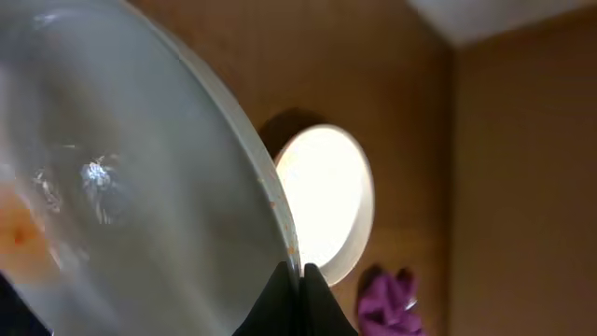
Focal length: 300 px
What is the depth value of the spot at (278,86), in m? 0.352 meters
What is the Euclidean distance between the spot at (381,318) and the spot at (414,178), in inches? 10.2 inches
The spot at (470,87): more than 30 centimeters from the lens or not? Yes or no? yes
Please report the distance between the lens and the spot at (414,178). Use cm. 56.7 centimeters
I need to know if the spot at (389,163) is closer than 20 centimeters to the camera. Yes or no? no
